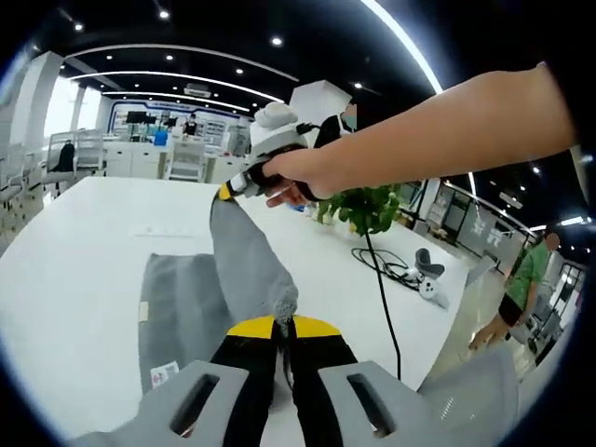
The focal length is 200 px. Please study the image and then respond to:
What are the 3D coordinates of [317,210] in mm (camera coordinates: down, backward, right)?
(-74, -903, 116)

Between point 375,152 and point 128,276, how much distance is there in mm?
435

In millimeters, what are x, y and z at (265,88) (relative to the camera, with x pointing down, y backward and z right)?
(-3871, -4515, -730)

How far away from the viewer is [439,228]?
518.8 centimetres

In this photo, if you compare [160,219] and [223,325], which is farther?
[160,219]

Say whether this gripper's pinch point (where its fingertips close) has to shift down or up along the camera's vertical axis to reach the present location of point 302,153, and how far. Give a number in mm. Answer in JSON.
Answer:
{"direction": "up", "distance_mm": 143}

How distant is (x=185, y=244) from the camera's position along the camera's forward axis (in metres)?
0.44

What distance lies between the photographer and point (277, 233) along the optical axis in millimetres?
679

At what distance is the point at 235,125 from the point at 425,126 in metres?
6.83

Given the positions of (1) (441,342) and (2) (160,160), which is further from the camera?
(2) (160,160)

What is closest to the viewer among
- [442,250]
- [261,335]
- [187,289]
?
[261,335]

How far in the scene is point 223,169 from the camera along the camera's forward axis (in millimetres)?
2601

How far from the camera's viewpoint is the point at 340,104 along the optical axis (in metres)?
3.27

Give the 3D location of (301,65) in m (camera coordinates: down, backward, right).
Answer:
(-3.242, -2.978, 0.188)

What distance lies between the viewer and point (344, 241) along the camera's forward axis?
2.632ft

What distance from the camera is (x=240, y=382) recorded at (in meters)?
0.05

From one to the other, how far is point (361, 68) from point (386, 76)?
1.541 feet

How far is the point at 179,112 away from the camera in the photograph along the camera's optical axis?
4728mm

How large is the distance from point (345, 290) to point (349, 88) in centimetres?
431.4

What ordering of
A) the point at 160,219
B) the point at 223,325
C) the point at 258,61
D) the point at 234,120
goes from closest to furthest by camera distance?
1. the point at 223,325
2. the point at 160,219
3. the point at 258,61
4. the point at 234,120

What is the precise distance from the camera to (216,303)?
30.4 centimetres

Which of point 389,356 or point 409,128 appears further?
point 389,356

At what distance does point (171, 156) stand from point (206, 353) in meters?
2.71

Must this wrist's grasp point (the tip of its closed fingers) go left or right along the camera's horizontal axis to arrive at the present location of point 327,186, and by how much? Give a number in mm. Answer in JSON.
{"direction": "right", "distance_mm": 47}

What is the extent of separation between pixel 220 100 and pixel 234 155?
3.69 m

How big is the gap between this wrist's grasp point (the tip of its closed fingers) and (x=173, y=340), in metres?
0.21

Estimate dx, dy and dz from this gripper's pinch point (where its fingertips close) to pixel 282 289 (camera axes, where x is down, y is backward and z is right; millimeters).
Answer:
(-7, -8, -4)
